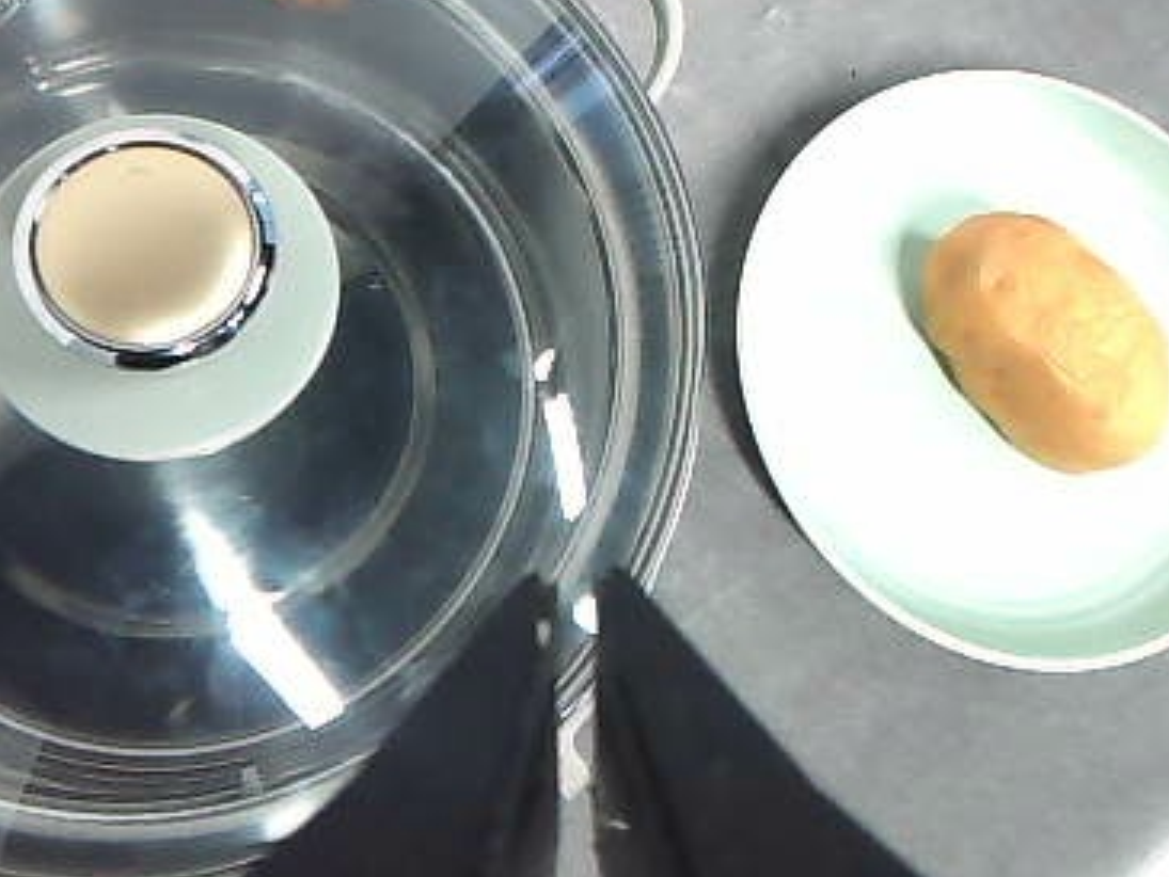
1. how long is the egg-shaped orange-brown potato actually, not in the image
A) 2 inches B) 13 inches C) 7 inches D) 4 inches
D
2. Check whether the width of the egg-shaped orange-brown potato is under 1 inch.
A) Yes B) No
B
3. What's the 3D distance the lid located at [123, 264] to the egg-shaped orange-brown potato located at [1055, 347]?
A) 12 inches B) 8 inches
A
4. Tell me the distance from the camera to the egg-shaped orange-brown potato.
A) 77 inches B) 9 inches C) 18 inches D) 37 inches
C
